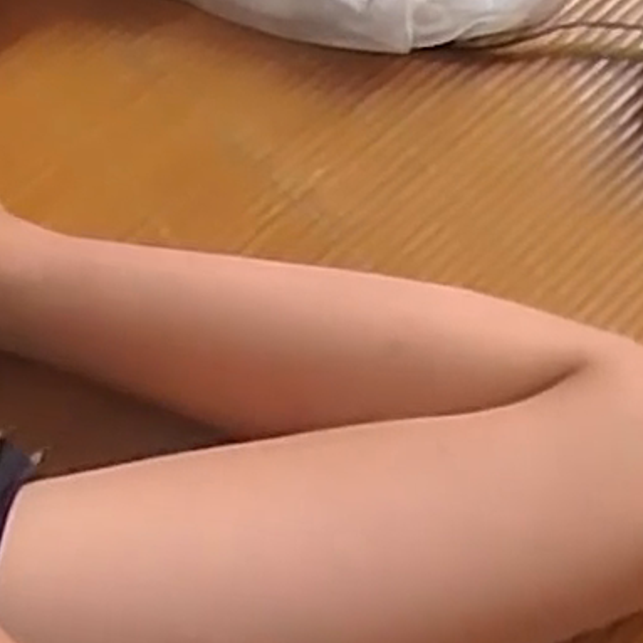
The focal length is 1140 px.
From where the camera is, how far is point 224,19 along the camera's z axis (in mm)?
616

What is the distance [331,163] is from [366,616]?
246 mm

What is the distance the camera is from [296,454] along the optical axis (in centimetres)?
44.5

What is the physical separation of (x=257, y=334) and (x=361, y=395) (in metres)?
0.050

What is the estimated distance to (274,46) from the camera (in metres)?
0.610

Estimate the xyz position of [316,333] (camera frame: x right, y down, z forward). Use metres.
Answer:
(-0.002, 0.004, 0.470)

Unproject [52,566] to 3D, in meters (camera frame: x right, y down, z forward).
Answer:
(-0.094, 0.085, 0.409)

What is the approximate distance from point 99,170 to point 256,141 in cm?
8.3

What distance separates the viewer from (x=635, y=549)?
43.1cm

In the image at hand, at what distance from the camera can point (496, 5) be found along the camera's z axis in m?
0.593

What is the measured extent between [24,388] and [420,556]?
8.25 inches

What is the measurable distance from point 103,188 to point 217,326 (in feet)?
0.464

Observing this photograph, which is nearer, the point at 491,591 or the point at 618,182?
the point at 491,591

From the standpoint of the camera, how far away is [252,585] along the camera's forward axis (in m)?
0.407

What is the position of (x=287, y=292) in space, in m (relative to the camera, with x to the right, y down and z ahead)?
(-0.014, -0.012, 0.481)

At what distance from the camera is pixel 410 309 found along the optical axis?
0.473 metres

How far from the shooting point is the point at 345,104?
585 millimetres

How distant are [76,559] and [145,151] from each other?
0.241m

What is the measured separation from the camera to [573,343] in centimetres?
47.0
